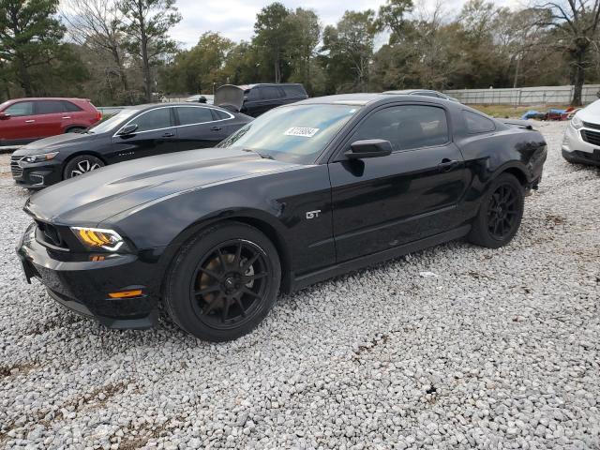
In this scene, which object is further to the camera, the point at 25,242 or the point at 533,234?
the point at 533,234

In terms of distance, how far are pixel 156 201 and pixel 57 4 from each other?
1531 inches

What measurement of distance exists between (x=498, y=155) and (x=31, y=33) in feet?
124

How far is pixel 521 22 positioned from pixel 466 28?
23.2 meters

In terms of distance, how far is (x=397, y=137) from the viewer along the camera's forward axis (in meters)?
3.52

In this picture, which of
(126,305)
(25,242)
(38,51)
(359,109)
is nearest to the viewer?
(126,305)

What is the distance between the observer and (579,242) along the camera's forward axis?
4410 millimetres

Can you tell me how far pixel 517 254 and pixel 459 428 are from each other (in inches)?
101

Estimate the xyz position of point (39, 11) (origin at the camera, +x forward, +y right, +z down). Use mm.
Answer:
(31953, -19456, -15951)

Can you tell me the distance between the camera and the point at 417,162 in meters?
3.51

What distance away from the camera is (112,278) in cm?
234

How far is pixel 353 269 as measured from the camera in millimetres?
3285

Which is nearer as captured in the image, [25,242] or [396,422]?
[396,422]

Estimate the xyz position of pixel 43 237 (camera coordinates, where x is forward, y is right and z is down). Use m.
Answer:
(2.71, -1.62, 0.08)

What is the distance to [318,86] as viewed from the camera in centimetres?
5619

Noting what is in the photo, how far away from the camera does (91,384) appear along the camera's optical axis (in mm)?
2393

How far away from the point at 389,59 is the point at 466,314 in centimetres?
5305

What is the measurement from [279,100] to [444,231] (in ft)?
34.3

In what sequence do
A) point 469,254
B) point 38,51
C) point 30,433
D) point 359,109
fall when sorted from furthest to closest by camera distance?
point 38,51 → point 469,254 → point 359,109 → point 30,433

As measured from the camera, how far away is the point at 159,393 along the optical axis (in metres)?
2.32

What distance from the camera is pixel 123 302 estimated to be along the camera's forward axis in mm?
2402

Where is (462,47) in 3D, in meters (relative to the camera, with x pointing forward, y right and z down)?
(51.91, 19.76, -21.58)

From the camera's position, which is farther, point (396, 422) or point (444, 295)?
point (444, 295)
